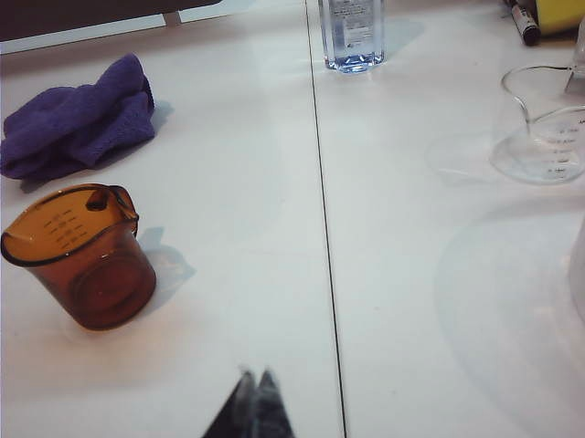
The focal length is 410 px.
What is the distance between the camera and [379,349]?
0.653 feet

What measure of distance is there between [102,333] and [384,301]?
155mm

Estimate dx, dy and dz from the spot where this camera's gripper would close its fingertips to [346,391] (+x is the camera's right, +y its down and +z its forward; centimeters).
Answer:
(3.1, 4.1, 9.1)

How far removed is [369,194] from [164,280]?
5.66 inches

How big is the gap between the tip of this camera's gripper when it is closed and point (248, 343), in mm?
121

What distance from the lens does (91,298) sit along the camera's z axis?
0.701 feet

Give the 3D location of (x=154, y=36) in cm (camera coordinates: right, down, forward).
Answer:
(-20.7, -26.3, 60.7)

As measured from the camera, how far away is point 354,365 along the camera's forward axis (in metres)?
0.195

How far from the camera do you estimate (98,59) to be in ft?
1.868

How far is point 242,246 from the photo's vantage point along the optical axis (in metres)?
0.264

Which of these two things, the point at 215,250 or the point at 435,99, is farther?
the point at 435,99

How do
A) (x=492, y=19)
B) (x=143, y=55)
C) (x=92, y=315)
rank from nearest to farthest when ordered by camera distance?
(x=92, y=315) → (x=492, y=19) → (x=143, y=55)

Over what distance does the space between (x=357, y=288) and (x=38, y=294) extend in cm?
19.7

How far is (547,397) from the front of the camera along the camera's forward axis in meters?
0.172

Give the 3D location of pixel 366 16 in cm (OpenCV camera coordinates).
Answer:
(6.3, -18.7, 38.8)

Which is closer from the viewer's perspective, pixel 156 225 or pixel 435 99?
pixel 156 225

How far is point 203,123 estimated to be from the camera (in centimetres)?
39.1

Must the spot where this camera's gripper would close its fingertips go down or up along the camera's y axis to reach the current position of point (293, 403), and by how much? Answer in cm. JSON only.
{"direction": "down", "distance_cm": 4.6}

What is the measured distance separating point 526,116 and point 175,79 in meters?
0.362

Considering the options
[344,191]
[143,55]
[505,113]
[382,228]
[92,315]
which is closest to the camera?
[92,315]

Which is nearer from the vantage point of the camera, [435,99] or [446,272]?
[446,272]

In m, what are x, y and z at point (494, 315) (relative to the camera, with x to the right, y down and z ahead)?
(0.096, 0.048, 0.203)

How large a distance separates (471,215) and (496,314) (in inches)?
2.76

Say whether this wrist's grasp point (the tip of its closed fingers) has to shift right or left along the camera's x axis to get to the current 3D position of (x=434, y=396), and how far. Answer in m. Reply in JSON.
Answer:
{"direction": "right", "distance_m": 0.068}

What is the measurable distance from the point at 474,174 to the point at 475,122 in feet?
0.218

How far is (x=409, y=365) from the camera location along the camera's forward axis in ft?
0.627

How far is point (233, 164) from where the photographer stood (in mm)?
335
